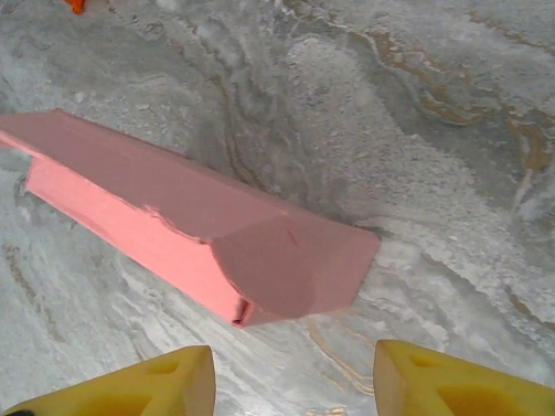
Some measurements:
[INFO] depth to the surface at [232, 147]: 29.0 cm
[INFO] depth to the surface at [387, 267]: 22.7 cm
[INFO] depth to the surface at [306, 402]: 23.7 cm
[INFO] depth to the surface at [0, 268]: 39.7 cm
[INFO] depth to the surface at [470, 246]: 20.9 cm
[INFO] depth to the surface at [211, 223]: 12.6 cm
